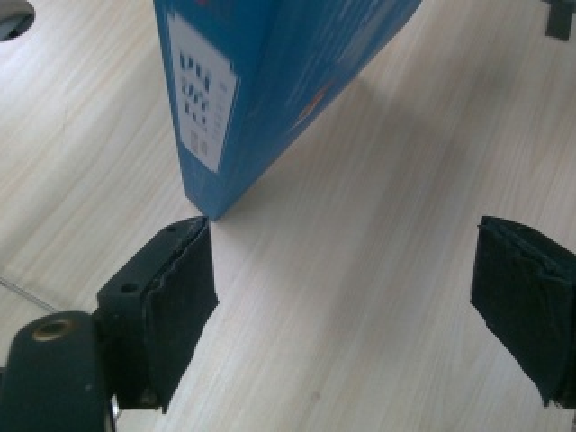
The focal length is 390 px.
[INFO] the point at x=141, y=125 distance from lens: 30 centimetres
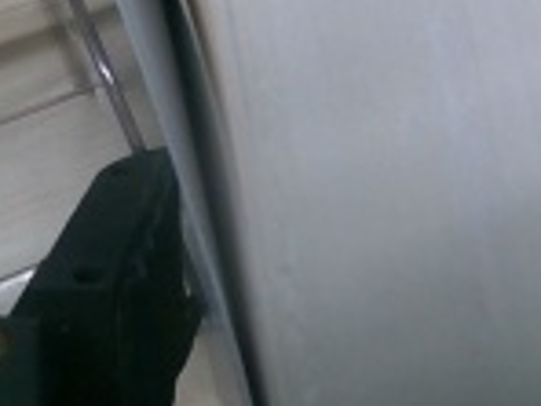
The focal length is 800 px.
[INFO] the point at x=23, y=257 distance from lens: 29 centimetres
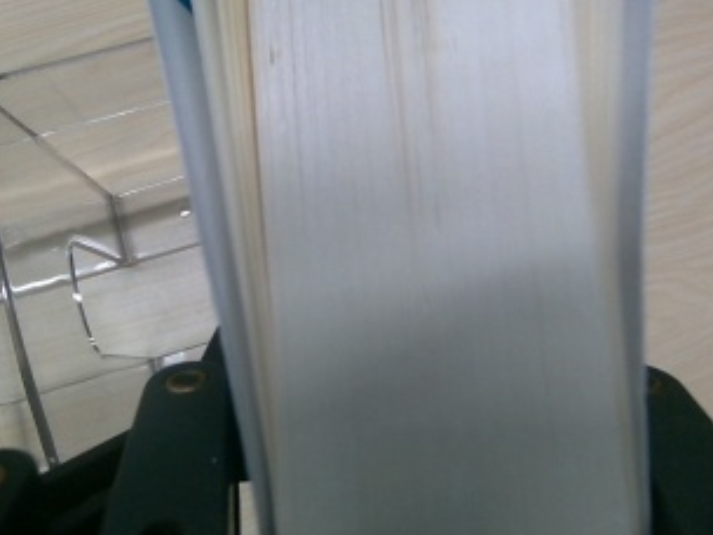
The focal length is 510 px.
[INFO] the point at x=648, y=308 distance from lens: 31 centimetres
